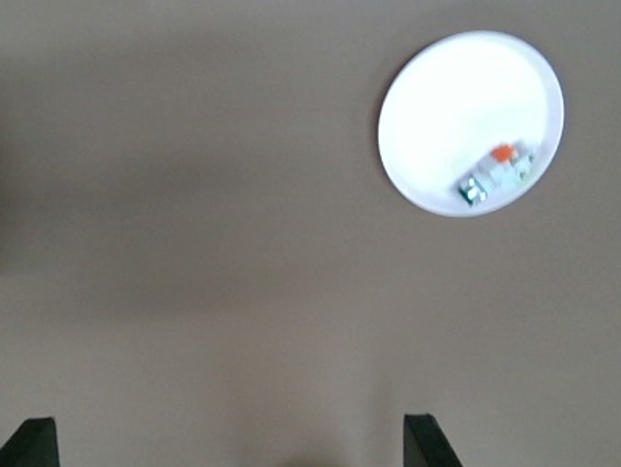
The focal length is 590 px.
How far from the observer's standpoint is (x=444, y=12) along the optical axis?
0.561 meters

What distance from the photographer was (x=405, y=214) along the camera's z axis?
2.117 ft

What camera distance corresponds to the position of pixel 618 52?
0.589 metres

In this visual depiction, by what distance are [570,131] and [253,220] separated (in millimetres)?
343

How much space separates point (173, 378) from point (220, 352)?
2.74 inches

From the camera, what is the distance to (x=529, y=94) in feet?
1.959

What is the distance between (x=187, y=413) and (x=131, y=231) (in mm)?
256

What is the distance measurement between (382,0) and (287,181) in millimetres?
201

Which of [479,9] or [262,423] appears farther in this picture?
[262,423]

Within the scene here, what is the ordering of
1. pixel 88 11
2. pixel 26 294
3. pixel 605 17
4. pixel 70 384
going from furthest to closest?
pixel 70 384 → pixel 26 294 → pixel 605 17 → pixel 88 11

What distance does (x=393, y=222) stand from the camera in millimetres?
648

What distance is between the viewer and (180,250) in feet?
2.114

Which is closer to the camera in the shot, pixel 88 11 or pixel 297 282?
pixel 88 11

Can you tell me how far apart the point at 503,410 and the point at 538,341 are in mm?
106

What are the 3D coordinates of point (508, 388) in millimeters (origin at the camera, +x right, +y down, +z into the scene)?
(246, 194, 754)

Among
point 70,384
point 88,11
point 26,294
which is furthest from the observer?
point 70,384

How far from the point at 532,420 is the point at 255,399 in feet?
1.173

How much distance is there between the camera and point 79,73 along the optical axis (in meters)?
0.557

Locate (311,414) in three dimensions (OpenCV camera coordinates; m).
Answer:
(0.000, 0.229, 0.751)

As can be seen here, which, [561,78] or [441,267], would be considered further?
[441,267]

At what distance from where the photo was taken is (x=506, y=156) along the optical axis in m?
0.604

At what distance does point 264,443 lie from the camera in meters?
0.767

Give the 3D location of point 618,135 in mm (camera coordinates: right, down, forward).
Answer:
(319, -102, 625)
